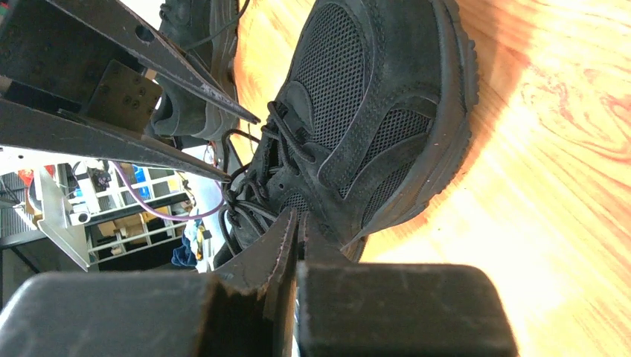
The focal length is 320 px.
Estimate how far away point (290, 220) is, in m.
0.125
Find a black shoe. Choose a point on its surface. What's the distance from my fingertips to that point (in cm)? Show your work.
Where the fingertips would meet: pixel (299, 215), depth ≈ 14.9 cm
Black shoe: pixel (367, 133), depth ≈ 14.7 cm
Forward = object depth − fingertip depth = 14.7 − 14.9 = -0.2 cm
Right of the fingertips ≈ 3.1 cm
Down from the fingertips ≈ -3.8 cm
Total distance = √(forward² + right² + down²) = √((-0.2)² + 3.1² + (-3.8)²) = 4.9 cm
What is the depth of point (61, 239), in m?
0.845
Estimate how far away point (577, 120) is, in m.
0.122
